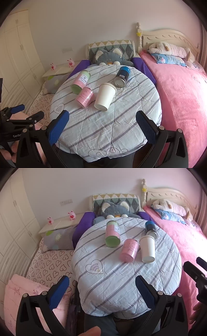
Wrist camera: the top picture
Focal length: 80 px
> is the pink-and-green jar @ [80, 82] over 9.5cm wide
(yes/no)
no
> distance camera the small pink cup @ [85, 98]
roughly 29.6cm
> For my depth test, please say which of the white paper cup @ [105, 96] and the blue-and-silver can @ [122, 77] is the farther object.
the blue-and-silver can
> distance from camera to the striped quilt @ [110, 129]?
roughly 23.7cm
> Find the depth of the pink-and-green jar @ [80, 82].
roughly 36.9cm
